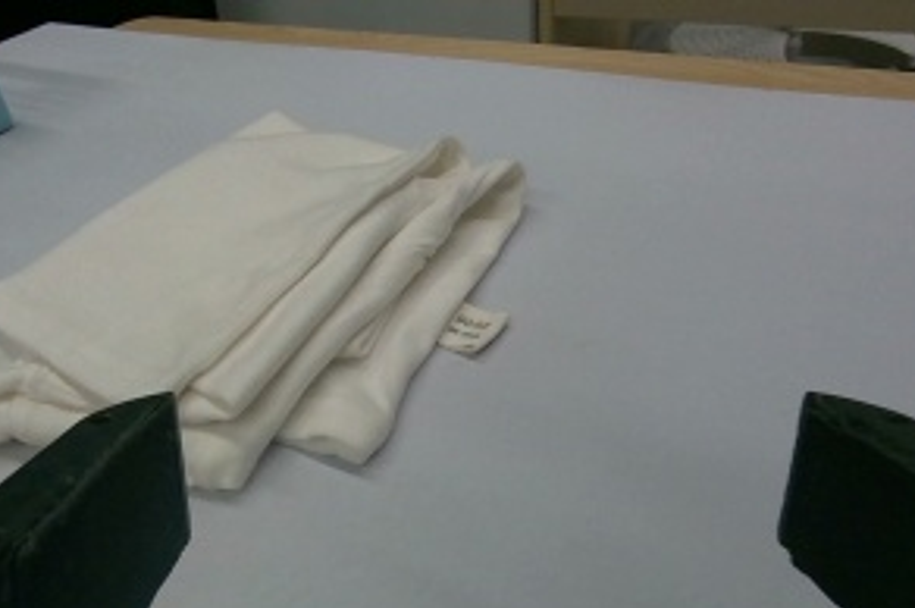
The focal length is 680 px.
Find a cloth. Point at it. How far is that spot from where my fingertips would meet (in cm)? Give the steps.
Where the fingertips would meet: pixel (475, 415), depth ≈ 11.2 cm
Cloth: pixel (239, 277), depth ≈ 23.1 cm
Ahead = object depth - fingertip depth = 23.1 - 11.2 = 11.9 cm
Right of the fingertips ≈ -7.0 cm
Down from the fingertips ≈ -4.0 cm
Distance = √(ahead² + right² + down²) = √(11.9² + (-7.0)² + (-4.0)²) = 14.4 cm
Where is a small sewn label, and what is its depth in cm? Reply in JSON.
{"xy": [474, 324], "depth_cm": 23.3}
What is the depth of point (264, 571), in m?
0.17
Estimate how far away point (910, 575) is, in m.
0.07
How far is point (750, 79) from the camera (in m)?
0.40
